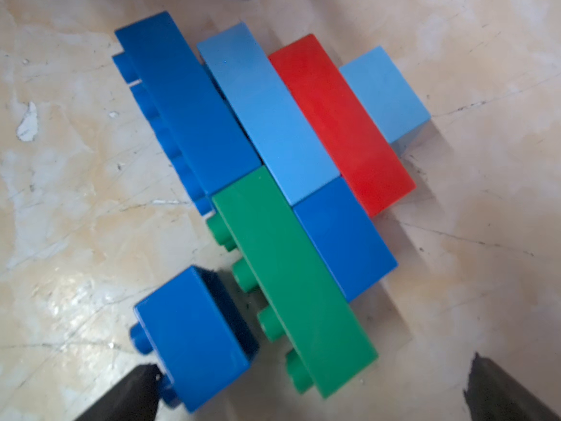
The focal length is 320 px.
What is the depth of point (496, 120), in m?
0.152
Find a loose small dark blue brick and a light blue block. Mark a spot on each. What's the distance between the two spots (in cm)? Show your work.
Loose small dark blue brick: at (195, 335), depth ≈ 9.3 cm
Light blue block: at (284, 144), depth ≈ 10.8 cm
Gap across the image ≈ 5.9 cm
Depth gap = 10.8 − 9.3 = 1.5 cm
Distance = √(gap across the image² + depth gap²) = √(5.9² + 1.5²) = 6.1 cm
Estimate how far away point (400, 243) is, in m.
0.134
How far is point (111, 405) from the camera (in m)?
0.077
